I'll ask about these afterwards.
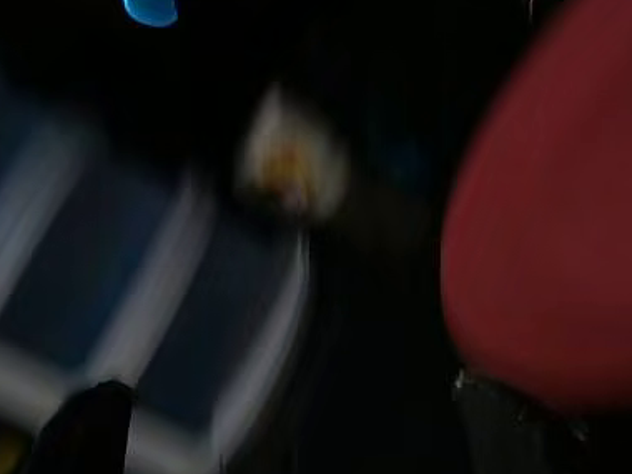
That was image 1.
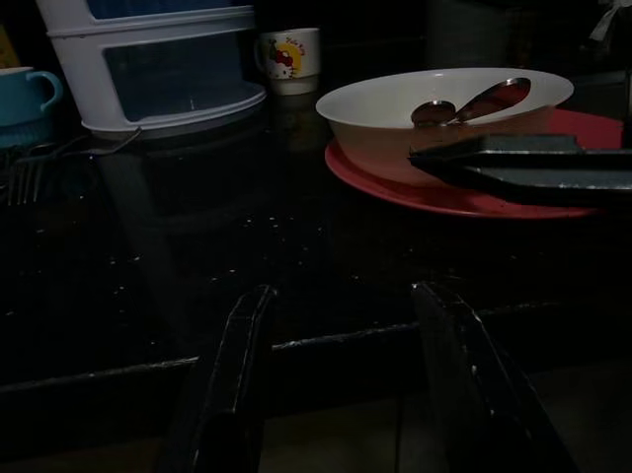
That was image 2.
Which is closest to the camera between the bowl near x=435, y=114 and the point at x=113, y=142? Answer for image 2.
That's the bowl near x=435, y=114.

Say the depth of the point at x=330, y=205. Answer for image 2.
Close to 0.263 m.

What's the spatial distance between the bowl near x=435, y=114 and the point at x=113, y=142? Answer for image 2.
They're about 0.382 m apart.

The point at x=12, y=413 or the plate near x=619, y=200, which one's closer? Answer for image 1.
The plate near x=619, y=200 is nearer the lens.

